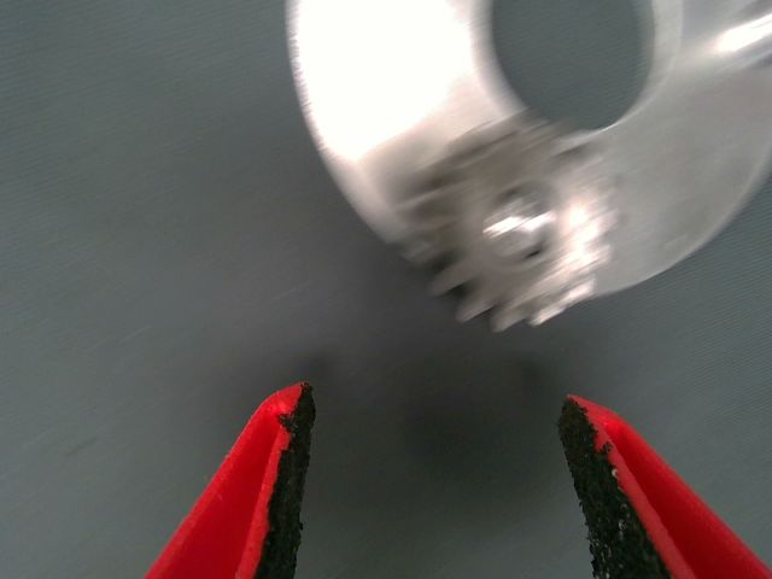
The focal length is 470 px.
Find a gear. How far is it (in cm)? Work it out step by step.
Position in the image: (513, 214)
Opposite edges: (466, 135), (561, 310)
Size in the image = √((561 − 466)² + (310 − 135)²) = 199 px
Physical size ≈ 5.4 cm
Distance from the camera = focal length × physical size / size in the image = 470 × 5.4 / 199 = 12.8 cm
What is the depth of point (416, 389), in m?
0.129
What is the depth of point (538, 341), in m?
0.132
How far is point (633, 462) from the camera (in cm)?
7.6
